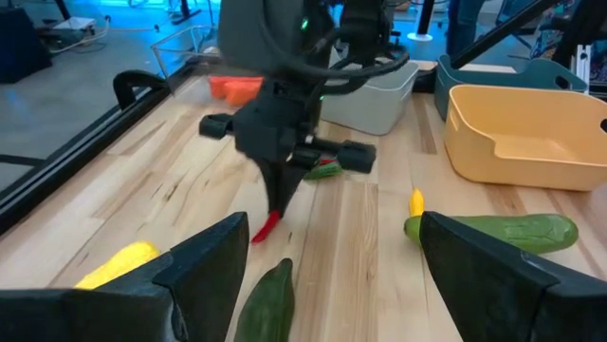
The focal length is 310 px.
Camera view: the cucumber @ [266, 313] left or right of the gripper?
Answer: Left.
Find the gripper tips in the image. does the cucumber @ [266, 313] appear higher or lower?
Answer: Lower.
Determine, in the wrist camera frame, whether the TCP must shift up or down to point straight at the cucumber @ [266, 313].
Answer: Down.
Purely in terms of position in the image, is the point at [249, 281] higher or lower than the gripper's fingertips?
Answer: Lower.
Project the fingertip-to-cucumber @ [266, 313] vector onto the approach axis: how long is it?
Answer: About 9.2 centimetres.
